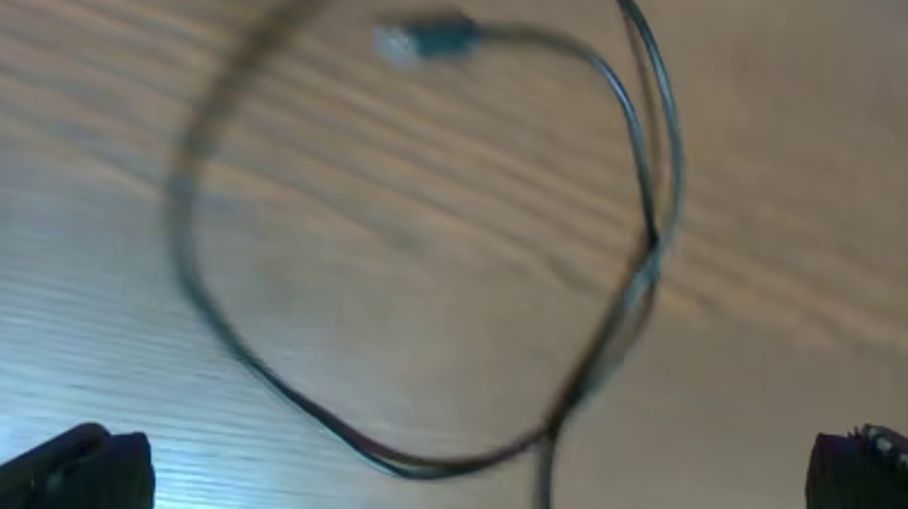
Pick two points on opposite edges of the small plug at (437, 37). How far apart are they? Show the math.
Real size ~ 4.6 cm
Opposite edges: (375, 46), (477, 32)
Apparent size = sqrt((477 - 375)**2 + (46 - 32)**2) = 103 px
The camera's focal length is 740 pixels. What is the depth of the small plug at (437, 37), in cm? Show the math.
Distance from the camera = focal length * real size / apparent size = 740 * 4.6 / 103 = 33.0 cm
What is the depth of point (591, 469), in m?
0.366
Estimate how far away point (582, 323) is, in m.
0.357
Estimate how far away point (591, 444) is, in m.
0.365
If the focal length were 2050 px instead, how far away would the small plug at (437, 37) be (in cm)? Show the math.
Distance from the camera = focal length * real size / apparent size = 2050 * 4.6 / 103 = 91.6 cm
